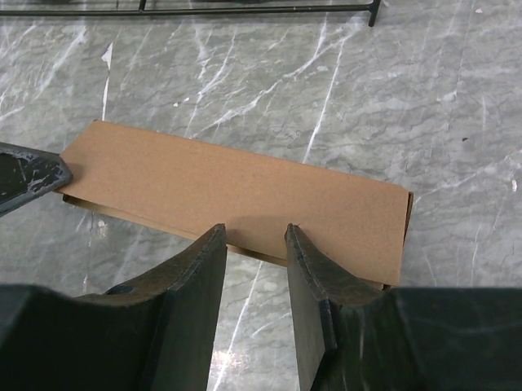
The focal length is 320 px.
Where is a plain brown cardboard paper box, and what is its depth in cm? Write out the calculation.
Pixel: (169, 183)
Endpoints: (226, 233), (244, 151)
Apparent size = sqrt((244 - 226)^2 + (233 - 151)^2) = 84 px
Real size ≈ 4.4 cm
Depth = focal length * real size / apparent size = 320 * 4.4 / 84 = 16.8 cm
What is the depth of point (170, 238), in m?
0.26
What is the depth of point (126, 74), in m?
0.30
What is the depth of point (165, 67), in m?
0.29
